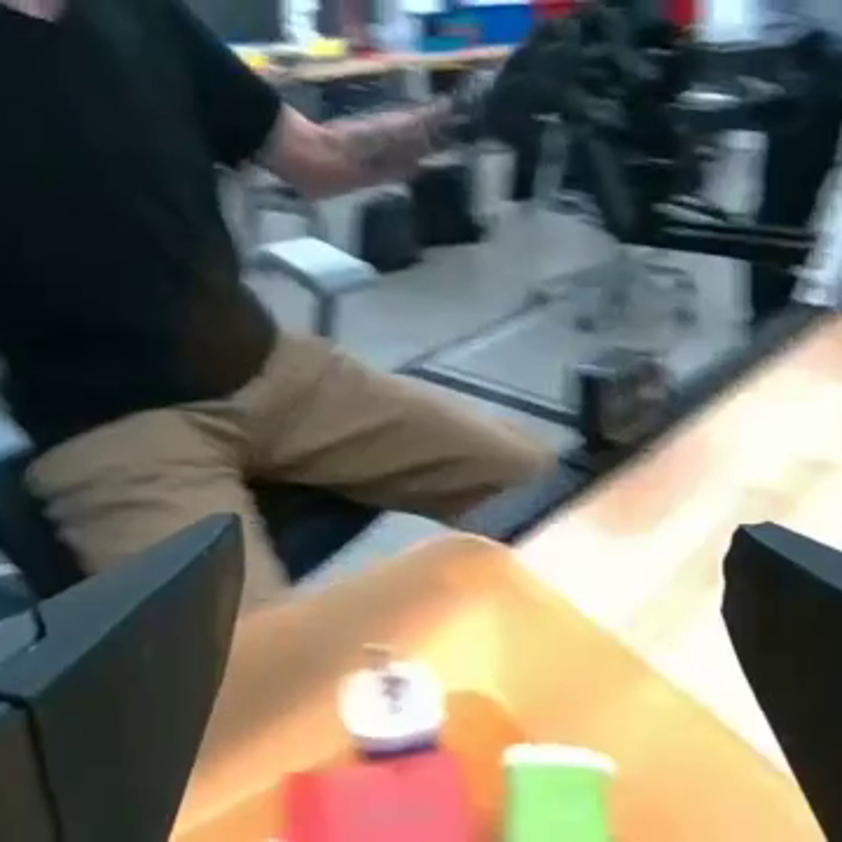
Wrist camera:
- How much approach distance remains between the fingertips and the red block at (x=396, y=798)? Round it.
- 8 centimetres more.
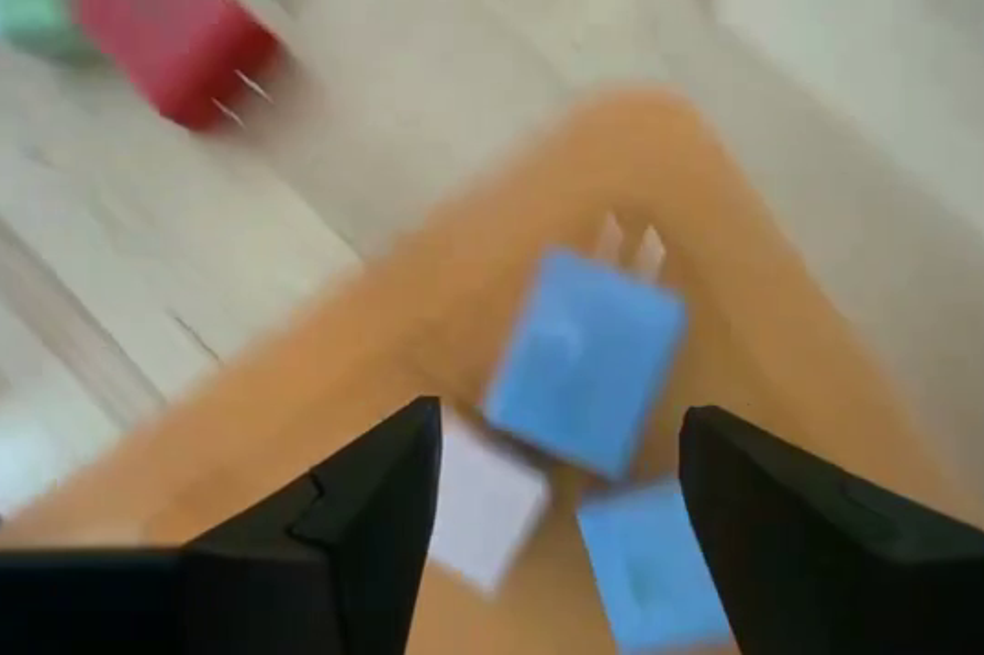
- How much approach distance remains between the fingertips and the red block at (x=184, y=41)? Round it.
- 12 centimetres more.
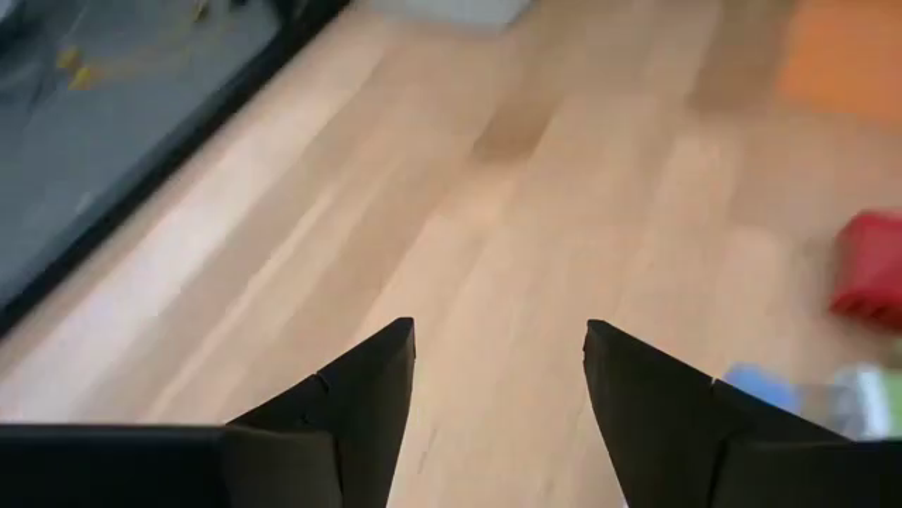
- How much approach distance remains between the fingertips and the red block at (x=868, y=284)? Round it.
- 11 centimetres more.
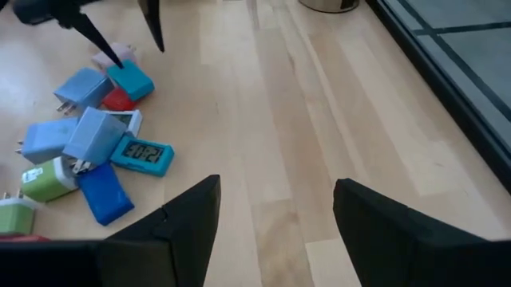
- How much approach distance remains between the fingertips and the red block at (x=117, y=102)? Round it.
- 24 centimetres more.
